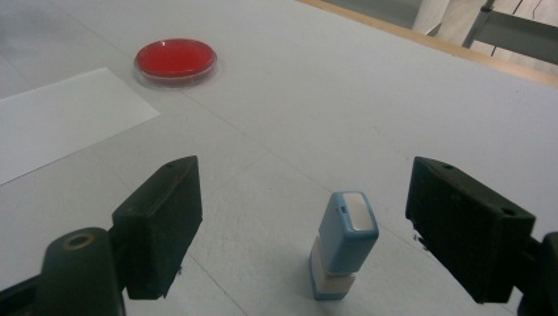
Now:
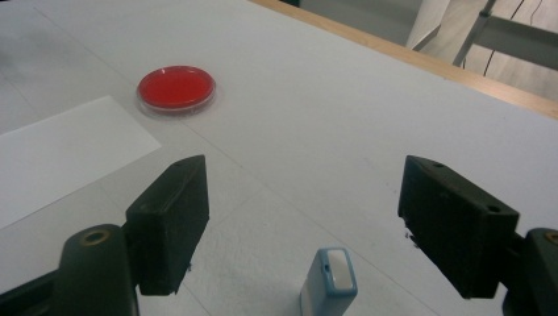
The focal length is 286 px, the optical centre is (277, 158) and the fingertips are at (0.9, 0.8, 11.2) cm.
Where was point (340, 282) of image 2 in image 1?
[358, 223]
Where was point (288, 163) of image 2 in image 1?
[294, 131]
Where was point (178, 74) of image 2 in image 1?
[178, 46]
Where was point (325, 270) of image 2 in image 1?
[341, 211]
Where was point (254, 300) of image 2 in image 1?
[259, 263]
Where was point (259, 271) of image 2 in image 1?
[265, 235]
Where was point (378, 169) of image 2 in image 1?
[388, 136]
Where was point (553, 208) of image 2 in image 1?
out of view
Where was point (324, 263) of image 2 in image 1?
[339, 205]
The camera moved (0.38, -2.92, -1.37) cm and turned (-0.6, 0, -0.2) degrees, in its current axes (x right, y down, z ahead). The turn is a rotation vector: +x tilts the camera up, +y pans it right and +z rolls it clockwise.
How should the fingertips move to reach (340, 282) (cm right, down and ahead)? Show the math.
In image 1: (358, 223)
Lens distortion: small
Without the rotation = (358, 223) rotated by (0.6, 0, 0.2) degrees = (358, 220)
Parallax in y = 220 − 282 = -62 px
Pixels from centre = 220 − 158 = 62 px
Depth = (focal length × move down − pixels from centre × move ahead) ÷ parallax = (286 × (-2.92) − 62 × (-1.37)) ÷ (-62) = (-835.12 − (-84.94)) ÷ (-62) = -750.18 ÷ (-62) = 12.1 cm
Right of the camera = (x − centre x) × depth ÷ focal length = (340 − 277) × 12.1 ÷ 286 = 2.7 cm
Down from the camera = (y − centre y) × depth ÷ focal length = (282 − 158) × 12.1 ÷ 286 = 5.2 cm
Offset = (right, down, depth) − fingertips = (2.7, 5.2, 12.1) − (0.9, 0.8, 11.2) = (1.8, 4.4, 0.9) cm
Between the fingers? no
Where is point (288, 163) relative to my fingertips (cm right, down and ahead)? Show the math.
In image 1: (294, 131)
Lens distortion: small
Without the rotation = (294, 131) rotated by (0.6, 0, 0.2) degrees = (294, 128)
Parallax in y = 128 − 163 = -35 px
Pixels from centre = 128 − 158 = -30 px
Depth = (focal length × move down − pixels from centre × move ahead) ÷ parallax = (286 × (-2.92) − (-30) × (-1.37)) ÷ (-35) = (-835.12 − 41.1) ÷ (-35) = -876.22 ÷ (-35) = 25.0 cm
Right of the camera = (x − centre x) × depth ÷ focal length = (288 − 277) × 25.0 ÷ 286 = 1.0 cm
Down from the camera = (y − centre y) × depth ÷ focal length = (163 − 158) × 25.0 ÷ 286 = 0.4 cm
Offset = (right, down, depth) − fingertips = (1.0, 0.4, 25.0) − (0.9, 0.8, 11.2) = (0.1, -0.4, 13.8) cm
Between the fingers? no
